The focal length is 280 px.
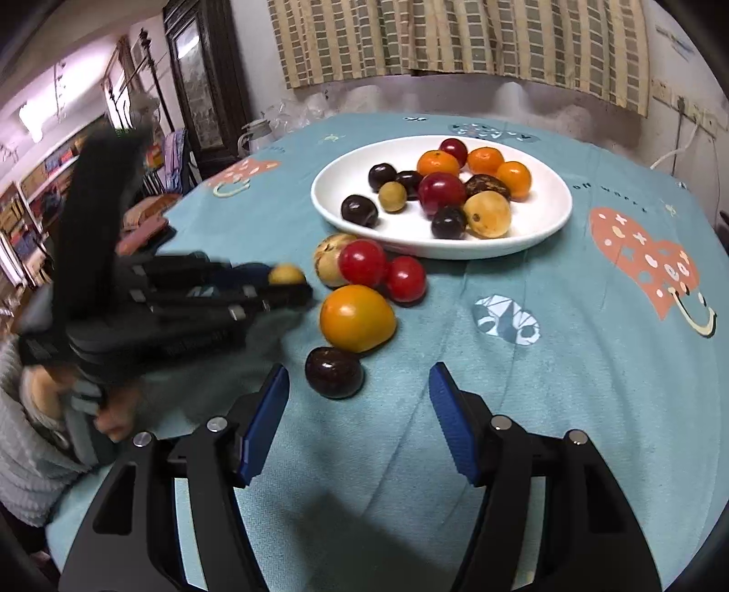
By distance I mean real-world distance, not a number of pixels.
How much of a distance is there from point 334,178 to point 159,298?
23.4cm

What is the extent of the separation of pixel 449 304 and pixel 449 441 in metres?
0.100

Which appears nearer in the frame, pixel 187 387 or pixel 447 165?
pixel 187 387

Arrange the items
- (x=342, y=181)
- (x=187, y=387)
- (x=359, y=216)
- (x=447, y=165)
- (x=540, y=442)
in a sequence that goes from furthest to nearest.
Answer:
(x=342, y=181) > (x=447, y=165) > (x=359, y=216) > (x=187, y=387) > (x=540, y=442)

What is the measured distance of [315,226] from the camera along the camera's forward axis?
25.8cm

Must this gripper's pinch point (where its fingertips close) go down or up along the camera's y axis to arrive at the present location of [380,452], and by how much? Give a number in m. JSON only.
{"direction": "down", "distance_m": 0.037}

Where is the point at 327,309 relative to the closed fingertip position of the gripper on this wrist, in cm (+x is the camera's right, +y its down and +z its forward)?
(-1.9, -3.0, 2.1)

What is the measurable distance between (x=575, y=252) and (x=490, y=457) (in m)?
0.198

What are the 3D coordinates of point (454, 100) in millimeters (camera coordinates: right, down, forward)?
(343, -730, 806)

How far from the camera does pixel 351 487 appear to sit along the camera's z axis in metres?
0.109

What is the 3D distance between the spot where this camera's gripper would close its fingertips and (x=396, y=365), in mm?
27

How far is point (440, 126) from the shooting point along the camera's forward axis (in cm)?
43.3

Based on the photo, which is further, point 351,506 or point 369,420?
point 369,420

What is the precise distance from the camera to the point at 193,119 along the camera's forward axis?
1.250 m

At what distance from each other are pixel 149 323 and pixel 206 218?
0.987 feet

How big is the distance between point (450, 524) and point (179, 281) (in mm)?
201

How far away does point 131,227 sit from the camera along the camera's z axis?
4.446 feet

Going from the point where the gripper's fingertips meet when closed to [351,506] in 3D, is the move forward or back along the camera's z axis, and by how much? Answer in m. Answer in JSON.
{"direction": "back", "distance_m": 0.027}

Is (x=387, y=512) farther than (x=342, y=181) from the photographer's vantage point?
No

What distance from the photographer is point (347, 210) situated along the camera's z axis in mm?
215

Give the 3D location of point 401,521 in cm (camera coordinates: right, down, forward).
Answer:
(1.8, 9.9, 9.4)

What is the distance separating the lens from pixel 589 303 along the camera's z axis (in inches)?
5.72

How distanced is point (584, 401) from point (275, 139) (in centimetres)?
113.0

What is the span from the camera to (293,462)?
12.1cm

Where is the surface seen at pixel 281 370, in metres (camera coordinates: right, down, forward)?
(-0.032, 0.029, 0.107)

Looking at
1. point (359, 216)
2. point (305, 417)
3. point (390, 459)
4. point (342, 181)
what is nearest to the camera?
point (390, 459)

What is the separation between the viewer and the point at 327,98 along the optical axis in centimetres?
104.3
